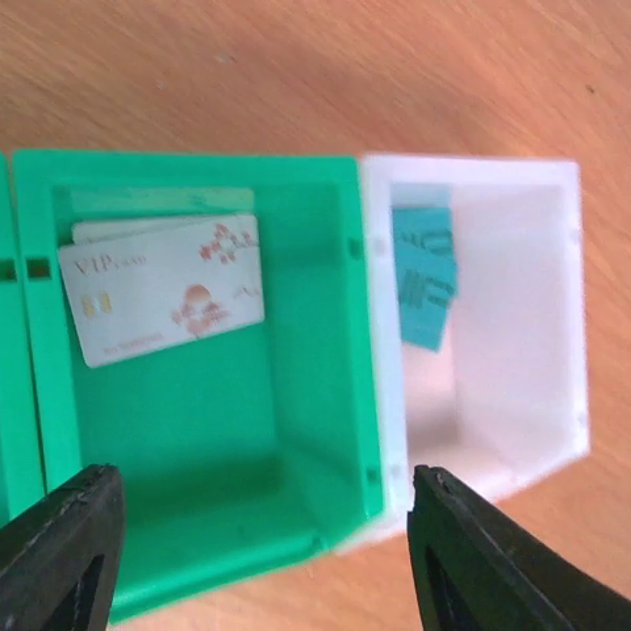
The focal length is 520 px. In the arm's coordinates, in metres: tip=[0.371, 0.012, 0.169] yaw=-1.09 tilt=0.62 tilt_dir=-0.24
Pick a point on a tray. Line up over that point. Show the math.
Tray: pixel (37, 329)
Where the gripper would land: (123, 384)
Offset right in the picture ≈ -0.038 m
Offset up in the picture ≈ 0.028 m
Picture right, in the arm's axes = (cos(yaw), sin(yaw)) = (cos(-1.09), sin(-1.09)) = (0.462, -0.887)
Picture up, in the arm's axes = (-sin(yaw), cos(yaw)) = (0.887, 0.462)
Move = offset right × picture right + offset up × picture up = -0.038 × (0.462, -0.887) + 0.028 × (0.887, 0.462) = (0.007, 0.047) m
Goal = tip + move = (0.371, 0.012) + (0.007, 0.047) = (0.378, 0.059) m
Length of the move = √(0.007² + 0.047²) = 0.048 m
Lined up before moving (within 0.02 m)? 0.048 ≥ 0.02, so no
